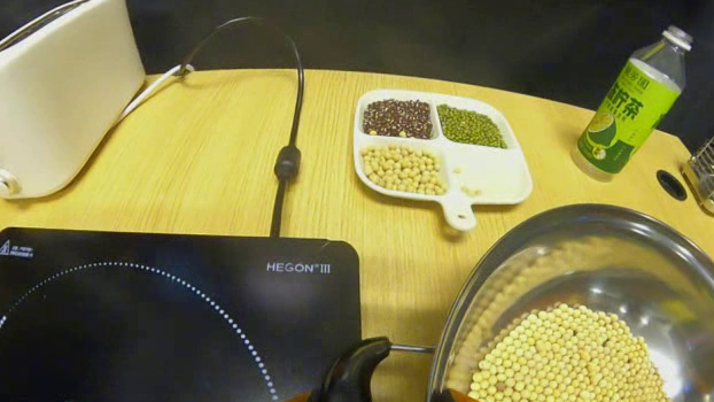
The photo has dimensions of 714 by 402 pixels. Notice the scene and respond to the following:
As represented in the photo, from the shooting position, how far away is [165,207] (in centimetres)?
27.5

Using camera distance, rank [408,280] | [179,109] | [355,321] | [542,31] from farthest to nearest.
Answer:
[542,31], [179,109], [408,280], [355,321]

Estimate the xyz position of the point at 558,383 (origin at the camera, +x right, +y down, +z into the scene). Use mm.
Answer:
(123, 125, 175)

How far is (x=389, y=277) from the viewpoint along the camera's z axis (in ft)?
0.803

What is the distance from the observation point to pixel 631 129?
28.6 centimetres

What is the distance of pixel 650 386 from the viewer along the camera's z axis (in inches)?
6.59

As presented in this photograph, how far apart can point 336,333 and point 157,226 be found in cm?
18.5

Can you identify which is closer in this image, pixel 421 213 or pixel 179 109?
pixel 421 213

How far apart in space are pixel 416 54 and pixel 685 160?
477 mm

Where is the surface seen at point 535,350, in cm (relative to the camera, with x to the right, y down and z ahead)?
(11.0, 10.3, 18.9)

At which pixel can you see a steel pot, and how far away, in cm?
(636, 267), 19.7 cm

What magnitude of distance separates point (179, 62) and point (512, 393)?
1.999 feet

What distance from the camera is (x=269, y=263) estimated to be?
18.6 centimetres

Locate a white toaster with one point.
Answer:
(46, 94)

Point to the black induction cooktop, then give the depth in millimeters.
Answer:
(154, 341), 148 millimeters

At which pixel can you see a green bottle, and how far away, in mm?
(630,106), 274 mm

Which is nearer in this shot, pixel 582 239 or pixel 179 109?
pixel 582 239

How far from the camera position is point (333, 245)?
0.197 metres

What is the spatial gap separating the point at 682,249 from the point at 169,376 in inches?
12.61

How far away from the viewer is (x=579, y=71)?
0.514 m

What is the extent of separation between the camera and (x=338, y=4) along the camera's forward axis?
17.16 inches
